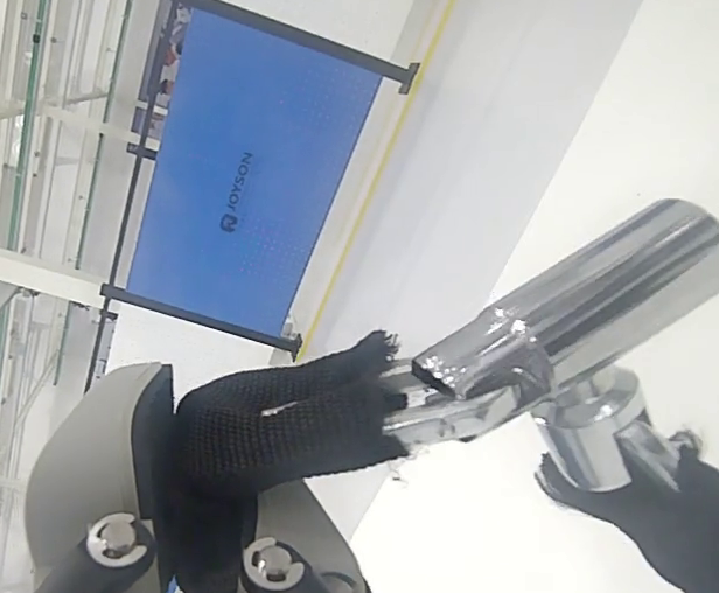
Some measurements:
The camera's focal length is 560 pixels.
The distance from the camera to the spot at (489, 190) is 207 cm.
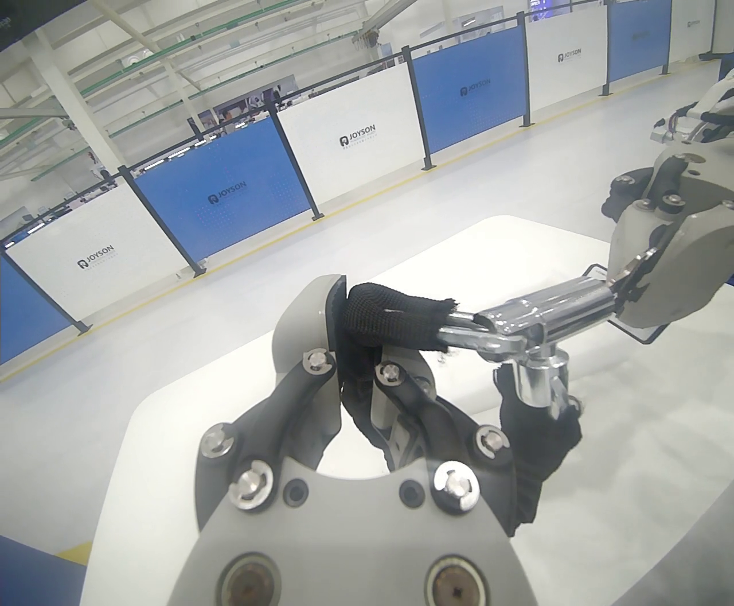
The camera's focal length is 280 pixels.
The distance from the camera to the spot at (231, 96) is 363 cm.
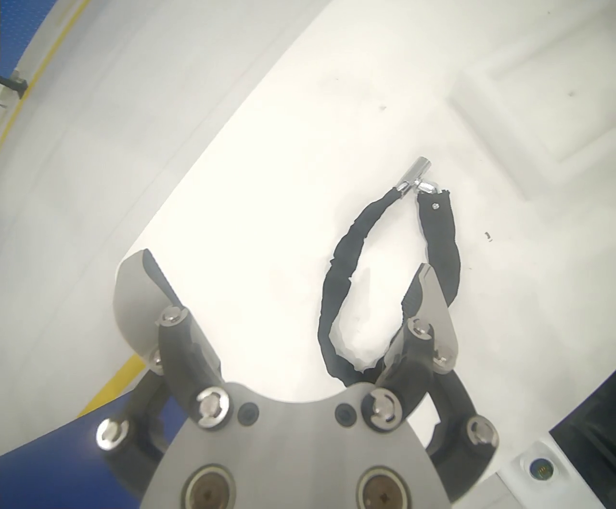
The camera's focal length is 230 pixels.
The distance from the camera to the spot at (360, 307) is 30 cm.
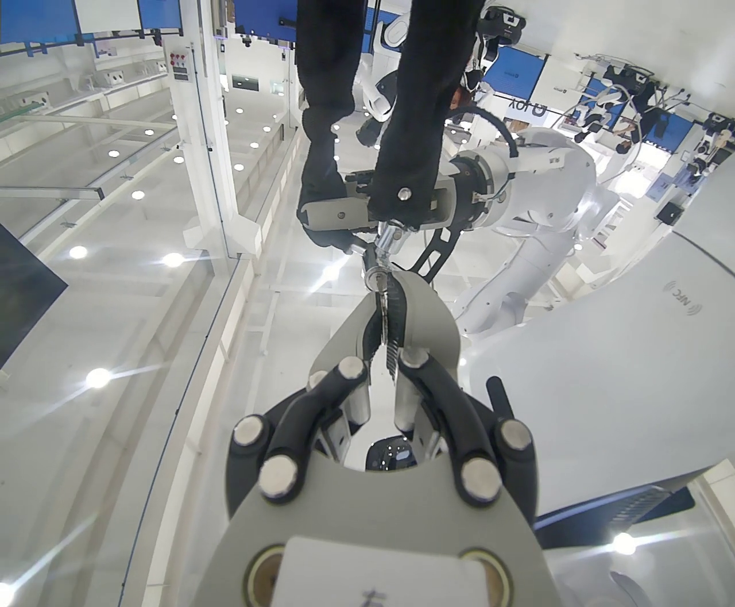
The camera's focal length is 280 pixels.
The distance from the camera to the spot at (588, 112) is 251 cm.
